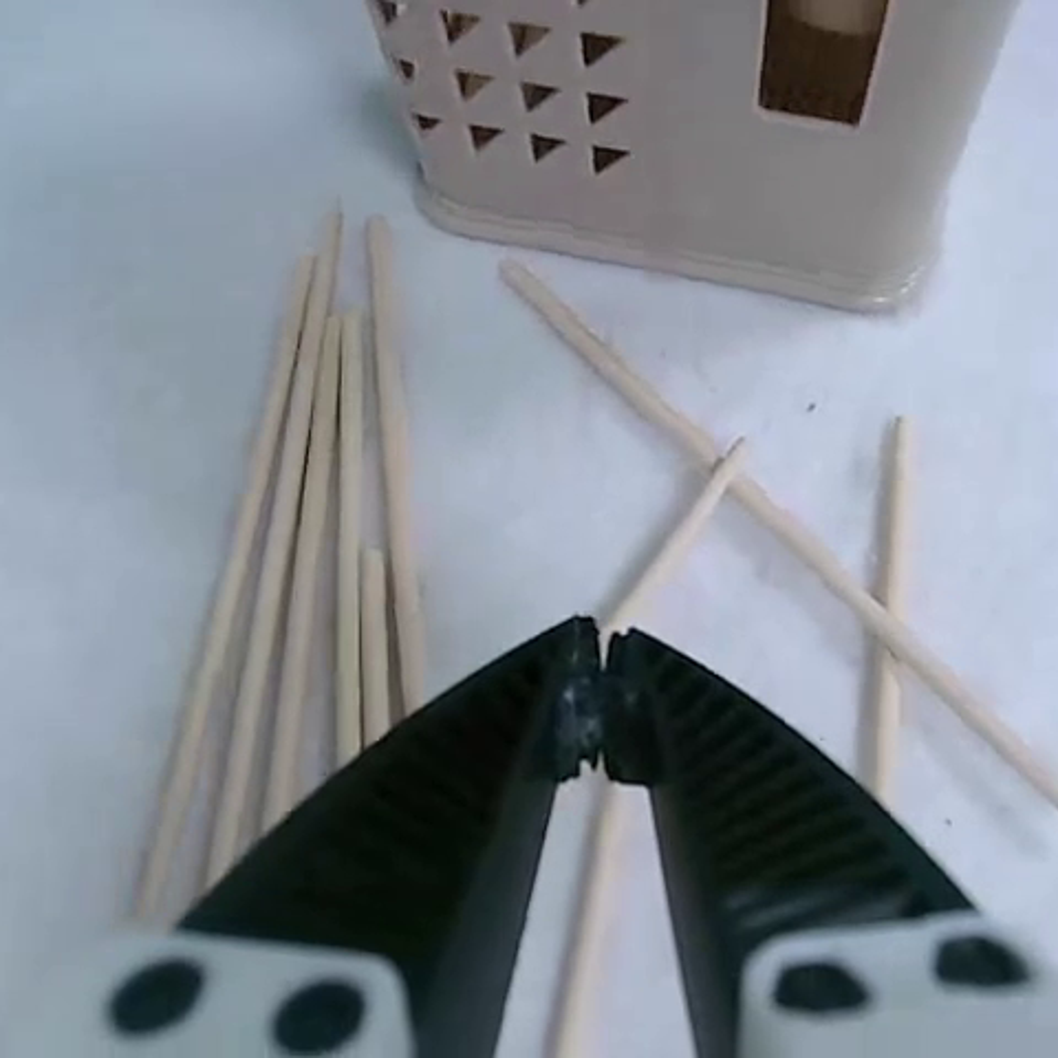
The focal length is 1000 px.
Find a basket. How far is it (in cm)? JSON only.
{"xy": [666, 135], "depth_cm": 23.1}
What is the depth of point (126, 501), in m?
0.255
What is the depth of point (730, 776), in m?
0.106
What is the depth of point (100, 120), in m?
0.322
